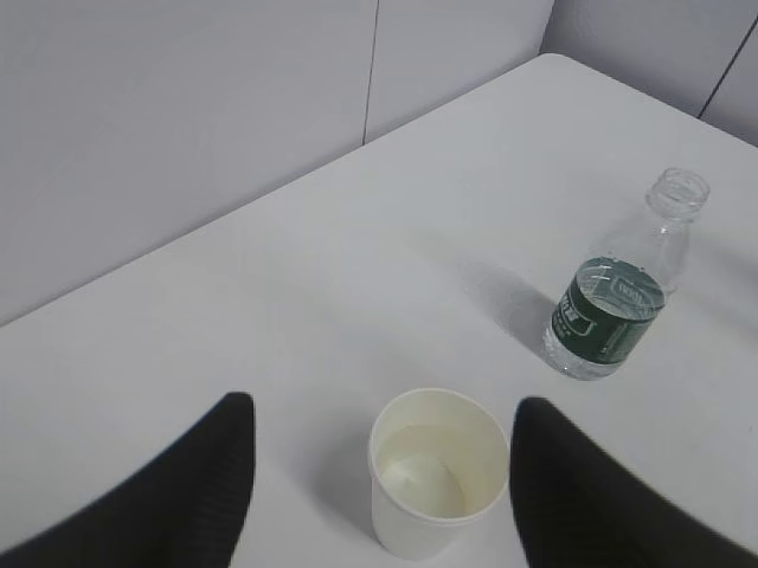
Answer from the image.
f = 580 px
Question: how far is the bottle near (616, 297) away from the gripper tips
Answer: 0.325 metres

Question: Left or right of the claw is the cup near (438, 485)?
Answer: right

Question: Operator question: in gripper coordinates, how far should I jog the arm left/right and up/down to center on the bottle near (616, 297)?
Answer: right by 0.158 metres / down by 0.094 metres

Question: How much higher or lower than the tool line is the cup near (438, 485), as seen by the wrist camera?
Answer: down by 0.191 metres

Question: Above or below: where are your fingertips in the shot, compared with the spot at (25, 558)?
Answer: above

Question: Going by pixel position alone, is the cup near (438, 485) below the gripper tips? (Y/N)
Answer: Y

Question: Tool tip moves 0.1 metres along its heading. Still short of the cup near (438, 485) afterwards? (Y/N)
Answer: Y

